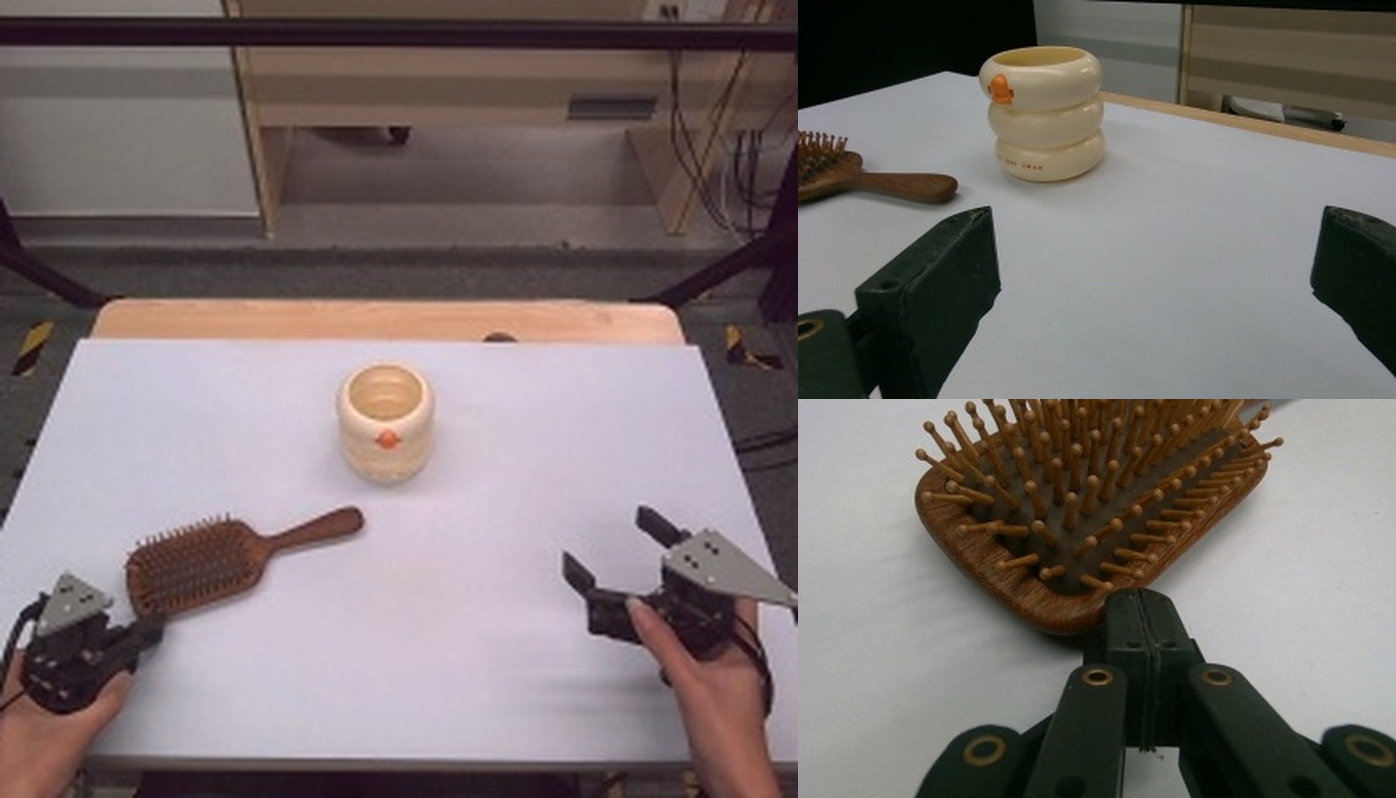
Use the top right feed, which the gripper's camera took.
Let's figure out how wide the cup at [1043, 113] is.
About 0.094 metres.
